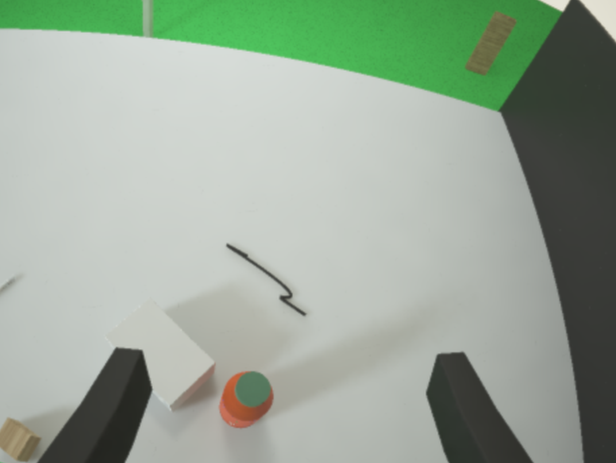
Question: What is the direct line distance between pixel (520, 131) and the box at (163, 352)? Use cm.
Answer: 80.1

Question: What is the direct line distance between the bottle at (245, 398) and the block at (16, 440)? Use cm.
Answer: 25.9

Question: What is the direct line distance between pixel (351, 281) and pixel (96, 273)? Use cm.
Answer: 33.5

Question: What is the direct line distance between pixel (345, 104) and pixel (50, 114)? Use cm.
Answer: 53.0

Question: What is the direct line distance between pixel (247, 123) and pixel (10, 361)? Use cm.
Answer: 50.5

Question: Where along the depth axis is the bottle at (245, 398), counting from the camera? Use cm.
Answer: 33.8

Question: Given 20 cm, is the block at (16, 440) nearer the camera than that?
Answer: no

Question: camera to the box at (163, 352) distance pls
Use cm.
Answer: 41.2

